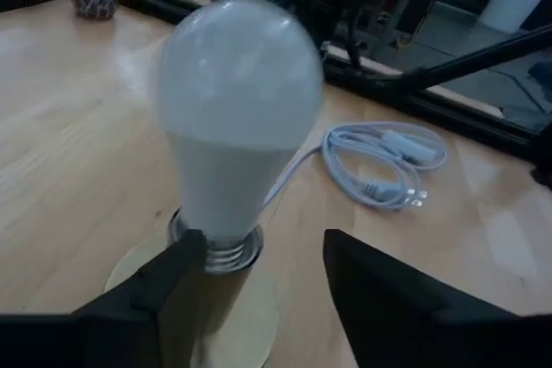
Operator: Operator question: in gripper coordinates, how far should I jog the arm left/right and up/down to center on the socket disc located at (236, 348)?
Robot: You'd move 0.9 centimeters left and 9.1 centimeters down.
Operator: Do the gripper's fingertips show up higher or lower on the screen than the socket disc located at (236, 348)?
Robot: The gripper's fingertips are higher in the frame.
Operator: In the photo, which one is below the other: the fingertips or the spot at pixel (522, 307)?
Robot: In the photo, the spot at pixel (522, 307) is below the fingertips.
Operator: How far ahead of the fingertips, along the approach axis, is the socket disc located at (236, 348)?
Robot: Around 4.6 centimeters to go.
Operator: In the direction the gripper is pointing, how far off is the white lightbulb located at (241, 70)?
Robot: Around 0.6 centimeters forward.
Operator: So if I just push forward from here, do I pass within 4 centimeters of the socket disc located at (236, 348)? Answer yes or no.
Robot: no
